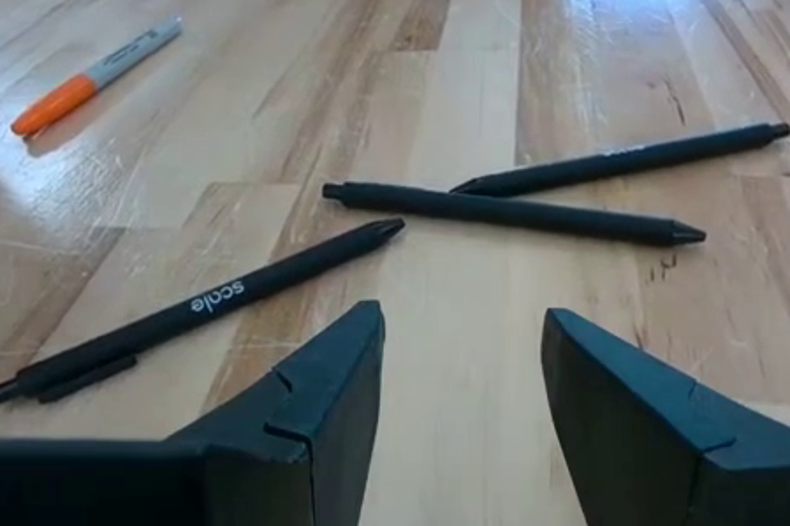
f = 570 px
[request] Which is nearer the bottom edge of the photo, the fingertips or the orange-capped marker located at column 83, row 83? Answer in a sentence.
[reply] The fingertips are nearer the bottom of the photo than the orange-capped marker located at column 83, row 83.
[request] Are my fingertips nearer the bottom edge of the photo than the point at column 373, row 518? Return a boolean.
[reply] False.
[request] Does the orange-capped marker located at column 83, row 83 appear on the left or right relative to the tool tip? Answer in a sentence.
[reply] The orange-capped marker located at column 83, row 83 lies to the gripper's left.
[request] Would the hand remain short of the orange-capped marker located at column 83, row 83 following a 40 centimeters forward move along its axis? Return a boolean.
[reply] false
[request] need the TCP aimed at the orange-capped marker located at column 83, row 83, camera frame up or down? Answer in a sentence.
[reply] For pointing at the orange-capped marker located at column 83, row 83, the required shift in the wrist image is up.
